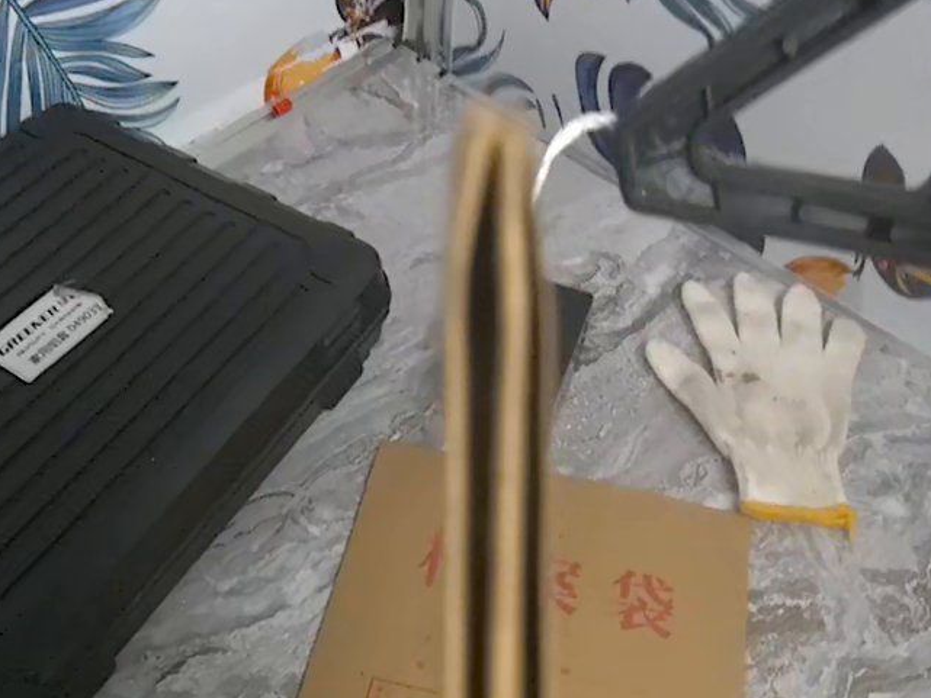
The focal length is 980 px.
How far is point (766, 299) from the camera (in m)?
0.73
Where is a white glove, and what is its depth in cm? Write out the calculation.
Pixel: (773, 408)
Opposite edges: (673, 394), (850, 405)
Size in pixels = √((850 − 673)² + (405 − 394)²) = 177 px
Physical size ≈ 12.3 cm
Depth = focal length × physical size / size in pixels = 980 × 12.3 / 177 = 68.1 cm
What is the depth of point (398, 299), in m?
0.69
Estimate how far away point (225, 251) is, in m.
0.59
